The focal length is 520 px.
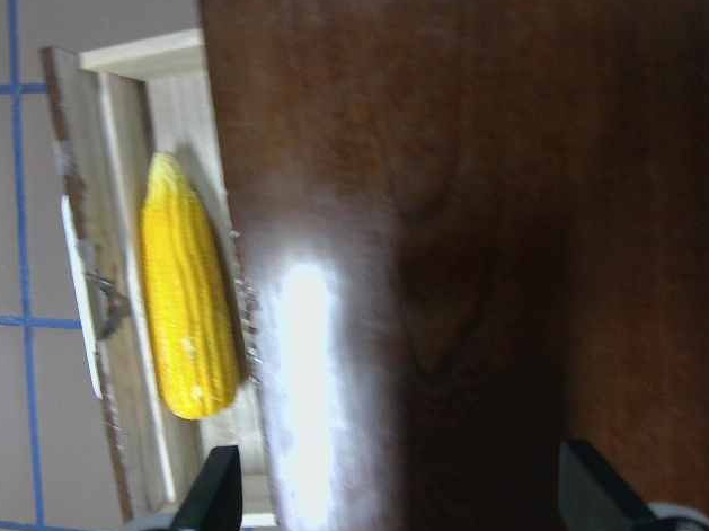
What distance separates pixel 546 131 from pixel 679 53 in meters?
0.070

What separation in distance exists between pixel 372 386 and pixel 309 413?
0.039 meters

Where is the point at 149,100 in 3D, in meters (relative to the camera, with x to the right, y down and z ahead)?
(-0.147, -0.118, 0.376)

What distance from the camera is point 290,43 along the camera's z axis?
270 mm

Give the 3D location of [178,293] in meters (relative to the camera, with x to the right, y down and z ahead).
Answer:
(-0.114, 0.018, 0.340)

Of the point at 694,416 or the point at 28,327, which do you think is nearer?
the point at 694,416

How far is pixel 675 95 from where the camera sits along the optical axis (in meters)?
0.250

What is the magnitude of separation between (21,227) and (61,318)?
0.103 metres

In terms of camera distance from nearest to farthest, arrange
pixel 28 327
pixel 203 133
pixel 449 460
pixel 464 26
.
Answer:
pixel 464 26 < pixel 449 460 < pixel 203 133 < pixel 28 327

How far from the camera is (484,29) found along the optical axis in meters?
0.257

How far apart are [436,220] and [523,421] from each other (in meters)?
0.116

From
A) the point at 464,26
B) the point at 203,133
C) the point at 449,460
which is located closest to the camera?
the point at 464,26

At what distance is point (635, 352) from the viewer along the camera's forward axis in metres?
0.265

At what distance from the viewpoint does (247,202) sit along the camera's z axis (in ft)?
0.927

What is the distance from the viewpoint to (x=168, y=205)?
346mm

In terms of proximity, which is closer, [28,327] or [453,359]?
[453,359]

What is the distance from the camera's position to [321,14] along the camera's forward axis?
0.266 m

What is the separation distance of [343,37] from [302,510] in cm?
26.0

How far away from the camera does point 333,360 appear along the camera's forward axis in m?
0.287

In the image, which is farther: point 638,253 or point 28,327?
point 28,327

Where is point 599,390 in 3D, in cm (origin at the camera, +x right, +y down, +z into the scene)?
(12.7, 6.5, 27.0)

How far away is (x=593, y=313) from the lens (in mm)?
266

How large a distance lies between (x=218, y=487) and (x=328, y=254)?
6.67 inches
